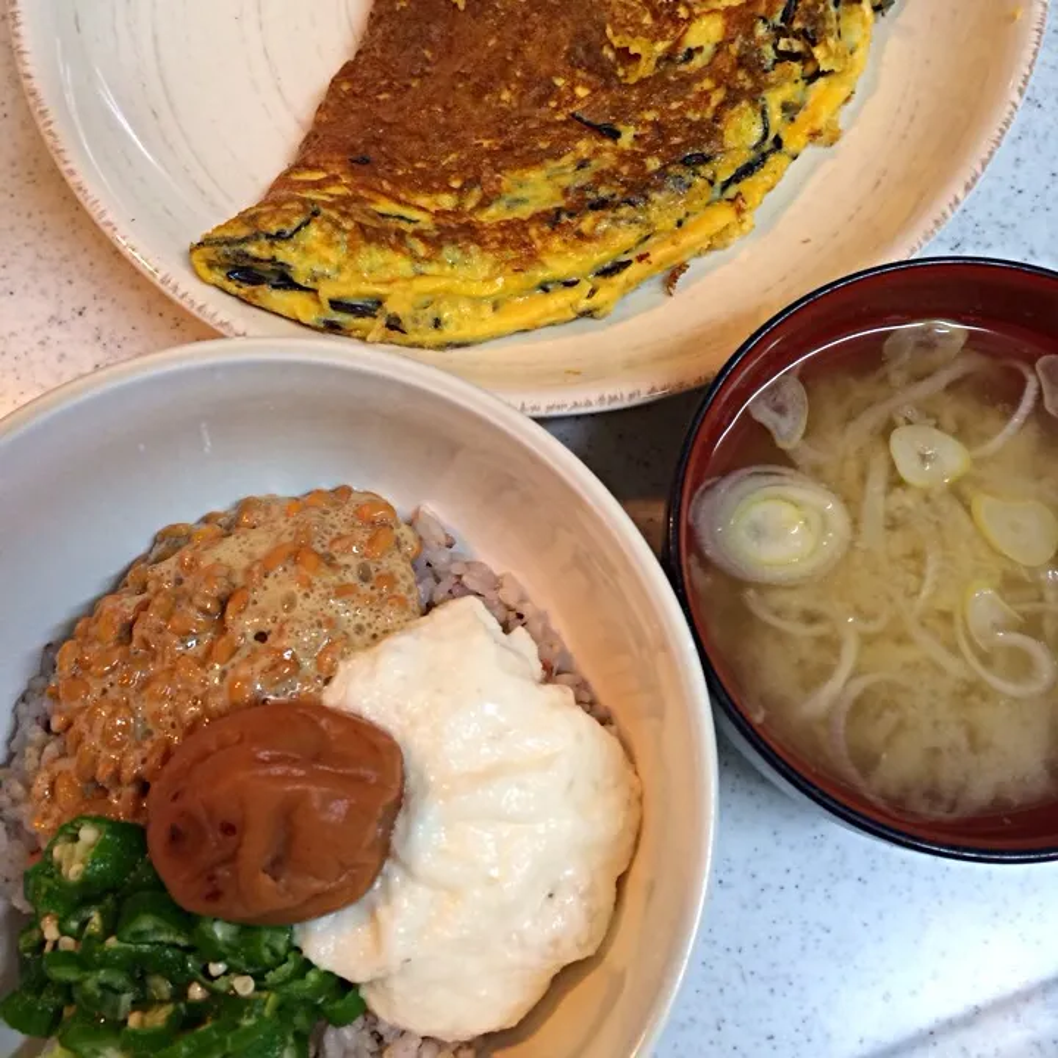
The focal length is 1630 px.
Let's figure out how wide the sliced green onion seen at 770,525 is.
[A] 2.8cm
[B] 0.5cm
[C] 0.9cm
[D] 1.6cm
[A]
